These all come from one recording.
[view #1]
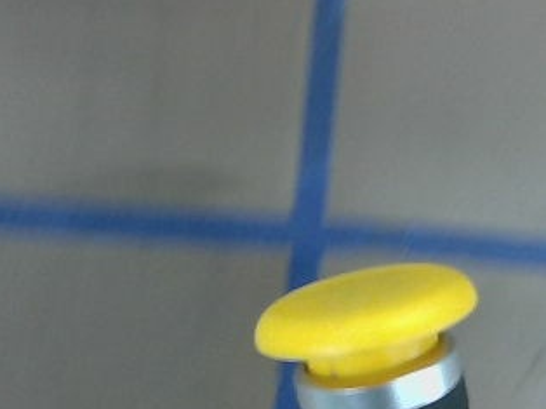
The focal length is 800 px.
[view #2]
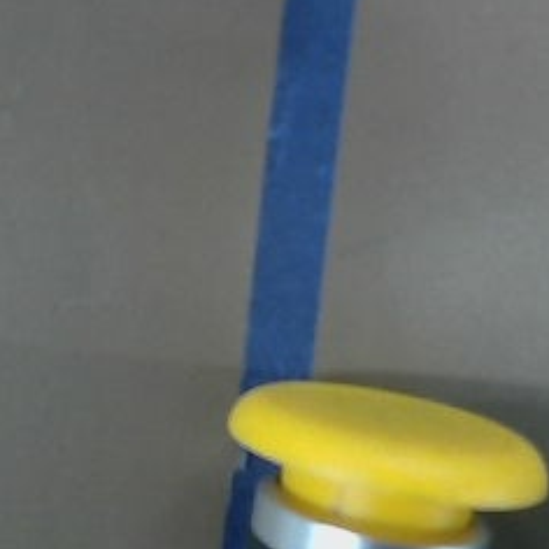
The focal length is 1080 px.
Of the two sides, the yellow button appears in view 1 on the right.
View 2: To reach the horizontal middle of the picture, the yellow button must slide left.
